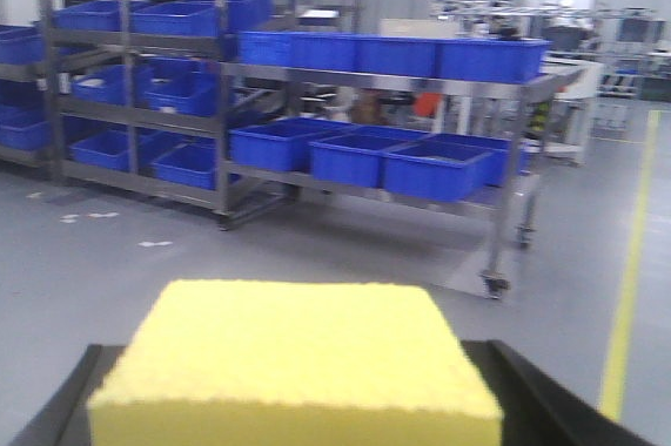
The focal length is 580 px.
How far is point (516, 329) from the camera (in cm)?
213.2
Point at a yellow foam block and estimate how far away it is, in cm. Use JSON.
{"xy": [295, 397], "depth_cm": 7.2}
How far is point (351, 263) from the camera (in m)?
2.671
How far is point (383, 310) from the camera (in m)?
0.097
